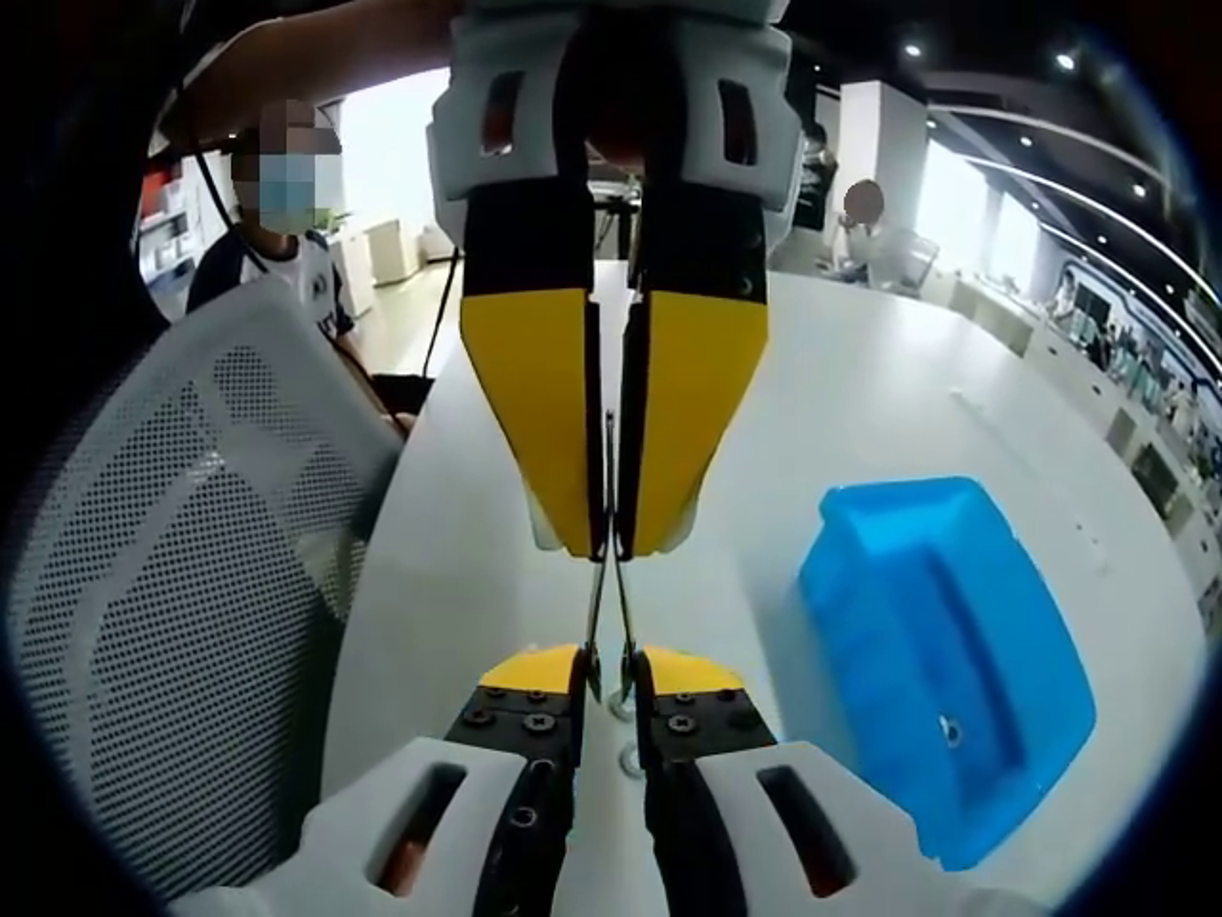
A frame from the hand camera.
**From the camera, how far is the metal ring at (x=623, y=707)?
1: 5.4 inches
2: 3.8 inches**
1: 5.4 inches

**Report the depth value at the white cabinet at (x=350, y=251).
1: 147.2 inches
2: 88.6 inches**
2: 88.6 inches

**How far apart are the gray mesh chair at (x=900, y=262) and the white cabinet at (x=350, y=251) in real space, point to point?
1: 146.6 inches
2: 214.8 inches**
1: 146.6 inches

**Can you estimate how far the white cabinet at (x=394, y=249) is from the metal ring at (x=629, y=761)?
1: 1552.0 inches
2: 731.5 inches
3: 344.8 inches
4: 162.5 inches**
4: 162.5 inches

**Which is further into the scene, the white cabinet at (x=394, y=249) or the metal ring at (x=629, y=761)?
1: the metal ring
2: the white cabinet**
2: the white cabinet

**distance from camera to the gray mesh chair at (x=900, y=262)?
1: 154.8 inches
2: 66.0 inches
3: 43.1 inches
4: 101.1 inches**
2: 66.0 inches

